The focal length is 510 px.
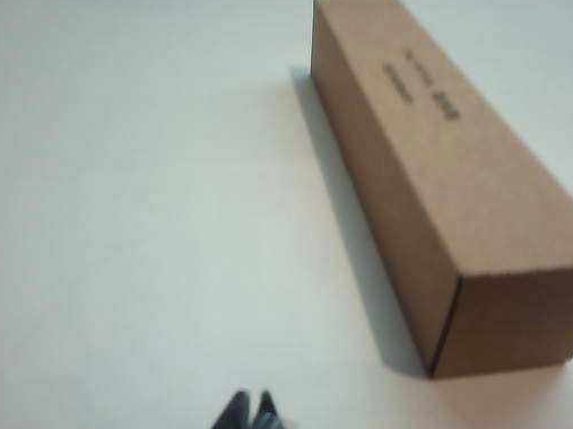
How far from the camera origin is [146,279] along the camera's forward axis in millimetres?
262

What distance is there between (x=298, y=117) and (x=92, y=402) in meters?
0.242

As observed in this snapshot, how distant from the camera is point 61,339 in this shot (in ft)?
0.772

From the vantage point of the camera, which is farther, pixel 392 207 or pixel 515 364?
pixel 392 207

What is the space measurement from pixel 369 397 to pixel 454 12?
0.478 meters

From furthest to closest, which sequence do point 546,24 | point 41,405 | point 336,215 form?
point 546,24
point 336,215
point 41,405

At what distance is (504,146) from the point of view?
242 millimetres

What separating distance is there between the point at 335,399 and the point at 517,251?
0.310ft

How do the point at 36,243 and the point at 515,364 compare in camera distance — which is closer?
the point at 515,364

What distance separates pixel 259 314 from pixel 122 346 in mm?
62

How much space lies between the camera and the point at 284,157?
13.55 inches

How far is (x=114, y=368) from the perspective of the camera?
22.5 cm

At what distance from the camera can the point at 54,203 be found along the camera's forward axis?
0.998 feet

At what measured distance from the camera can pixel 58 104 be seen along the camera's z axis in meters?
0.389

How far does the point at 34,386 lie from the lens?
21.8 cm

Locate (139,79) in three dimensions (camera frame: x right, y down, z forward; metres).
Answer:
(-0.120, -0.110, 0.422)

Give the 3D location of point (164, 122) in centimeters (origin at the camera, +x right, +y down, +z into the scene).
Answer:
(-8.8, -6.7, 37.4)

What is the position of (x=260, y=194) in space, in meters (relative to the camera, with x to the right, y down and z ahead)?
(-0.016, -0.012, 0.314)

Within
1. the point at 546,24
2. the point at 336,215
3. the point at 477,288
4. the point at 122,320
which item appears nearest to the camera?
the point at 477,288

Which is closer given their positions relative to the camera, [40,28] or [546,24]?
[40,28]

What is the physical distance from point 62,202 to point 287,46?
26.4 cm

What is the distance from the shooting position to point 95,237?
28.4 cm

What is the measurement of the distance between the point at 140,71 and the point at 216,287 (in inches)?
9.81
